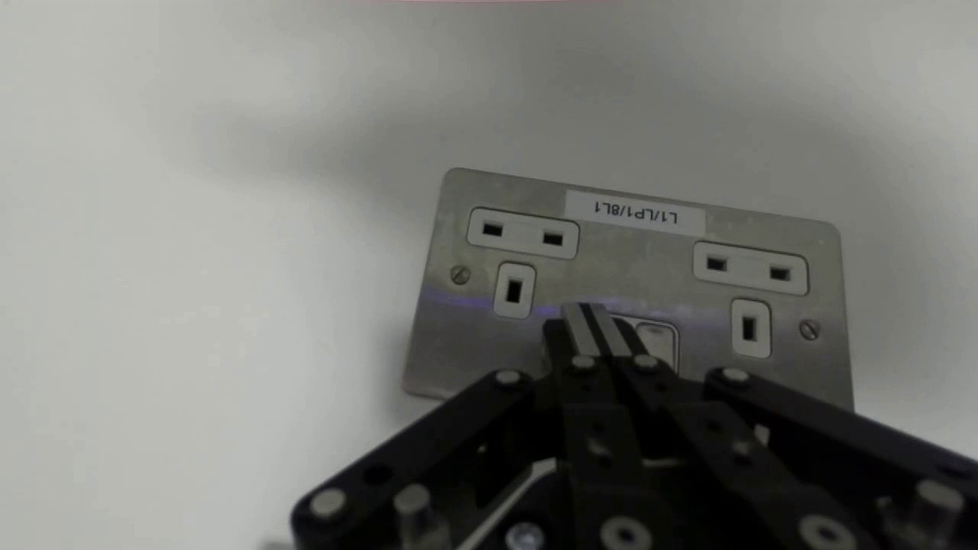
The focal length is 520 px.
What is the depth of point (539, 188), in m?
0.197
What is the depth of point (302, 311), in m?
0.181
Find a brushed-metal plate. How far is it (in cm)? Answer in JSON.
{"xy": [633, 263], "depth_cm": 18.6}
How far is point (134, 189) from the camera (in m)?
0.197
